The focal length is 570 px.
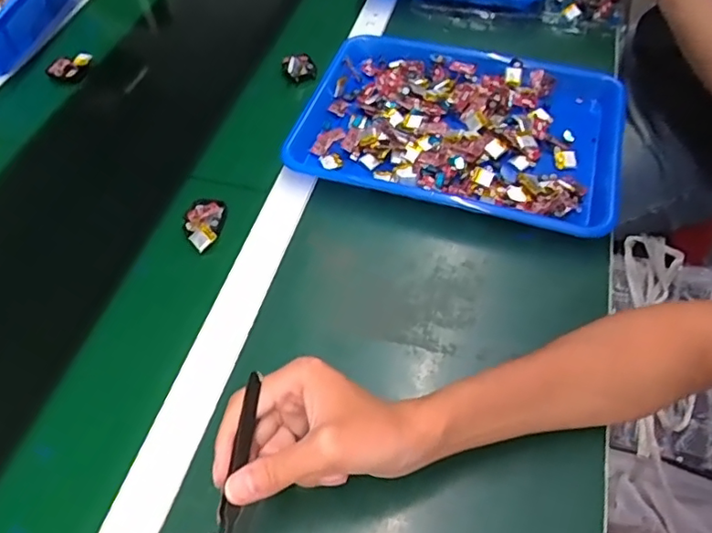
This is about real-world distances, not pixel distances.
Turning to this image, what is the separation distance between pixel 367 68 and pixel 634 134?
0.424 meters

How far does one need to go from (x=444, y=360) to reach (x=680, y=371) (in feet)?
0.559

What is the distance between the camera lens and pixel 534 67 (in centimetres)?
65.9

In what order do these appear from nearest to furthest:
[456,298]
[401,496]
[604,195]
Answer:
[401,496] → [456,298] → [604,195]

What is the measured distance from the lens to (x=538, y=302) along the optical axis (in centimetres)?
50.5

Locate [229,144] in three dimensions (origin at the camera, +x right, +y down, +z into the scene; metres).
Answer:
(-0.139, -0.134, 0.628)

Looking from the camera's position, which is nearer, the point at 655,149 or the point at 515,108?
the point at 515,108

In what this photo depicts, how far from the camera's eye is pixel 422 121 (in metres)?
0.633

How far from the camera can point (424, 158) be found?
59.3 centimetres

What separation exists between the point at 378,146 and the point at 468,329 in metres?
0.222

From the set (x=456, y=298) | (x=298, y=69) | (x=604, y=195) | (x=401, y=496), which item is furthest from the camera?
(x=298, y=69)

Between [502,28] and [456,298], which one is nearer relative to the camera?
[456,298]

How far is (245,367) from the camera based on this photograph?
1.522ft

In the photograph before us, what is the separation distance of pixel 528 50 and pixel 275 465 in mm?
692

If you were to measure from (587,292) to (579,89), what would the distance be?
0.913 feet

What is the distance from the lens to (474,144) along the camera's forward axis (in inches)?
23.37

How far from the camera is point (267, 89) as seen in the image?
0.706 metres

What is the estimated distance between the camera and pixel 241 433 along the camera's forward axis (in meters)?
0.353

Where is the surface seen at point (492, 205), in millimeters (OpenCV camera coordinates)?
(127, -57, 534)

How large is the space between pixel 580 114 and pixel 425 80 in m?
0.179

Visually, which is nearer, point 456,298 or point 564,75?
point 456,298

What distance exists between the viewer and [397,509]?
1.320 ft

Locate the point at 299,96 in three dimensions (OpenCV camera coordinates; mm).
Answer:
(-70, -213, 717)
